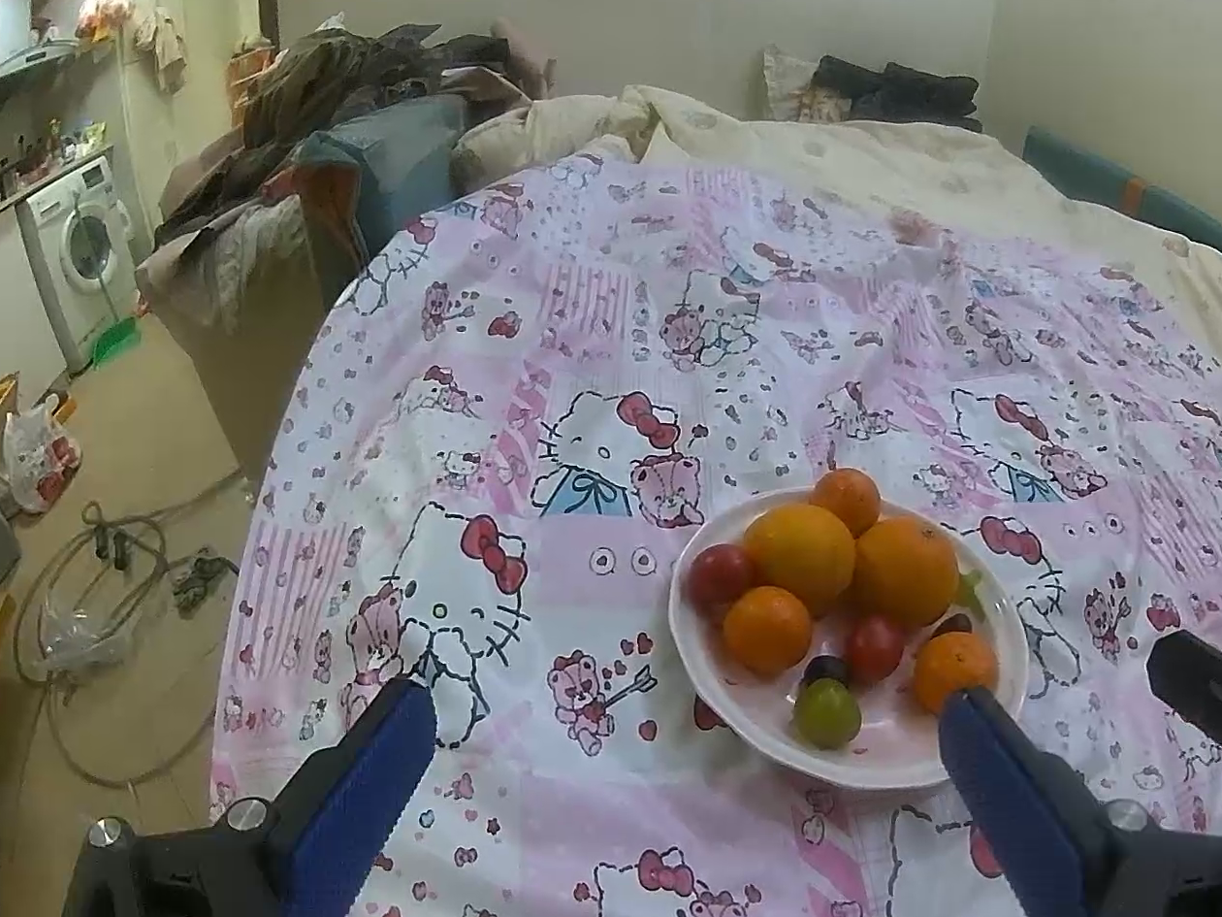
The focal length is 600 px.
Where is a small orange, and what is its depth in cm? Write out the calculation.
Position in the image: (770, 622)
Endpoints: (738, 661), (799, 599)
Size in the image = √((799 − 738)² + (661 − 599)²) = 87 px
True size ≈ 4.2 cm
Depth = focal length × true size ÷ size in the image = 600 × 4.2 ÷ 87 = 29.0 cm
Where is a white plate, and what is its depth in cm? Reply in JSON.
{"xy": [894, 753], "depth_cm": 25.6}
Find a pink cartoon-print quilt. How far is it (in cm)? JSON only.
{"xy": [603, 902], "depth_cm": 19.6}
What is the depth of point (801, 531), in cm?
29.8
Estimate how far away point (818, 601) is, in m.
0.30
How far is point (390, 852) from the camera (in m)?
0.19
